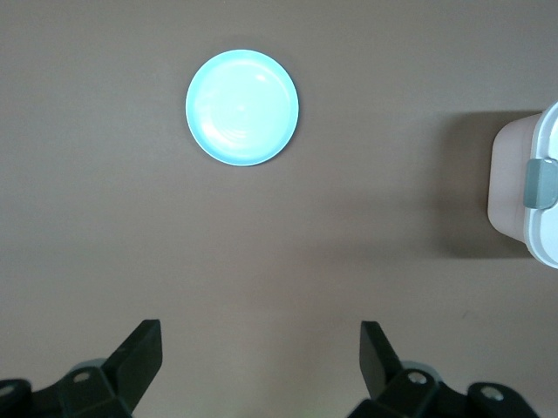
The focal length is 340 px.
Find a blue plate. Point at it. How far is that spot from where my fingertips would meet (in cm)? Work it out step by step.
Where the fingertips would meet: pixel (260, 340), depth ~ 16.4 cm
Blue plate: pixel (241, 97), depth ~ 56.5 cm
Forward = object depth - fingertip depth = 56.5 - 16.4 = 40.1 cm
Right of the fingertips ~ -5.8 cm
Down from the fingertips ~ -25.5 cm
Distance = sqrt(forward**2 + right**2 + down**2) = sqrt(40.1**2 + (-5.8)**2 + (-25.5)**2) = 47.9 cm
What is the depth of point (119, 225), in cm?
60.0
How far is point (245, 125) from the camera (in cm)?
57.1
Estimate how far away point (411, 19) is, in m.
0.55
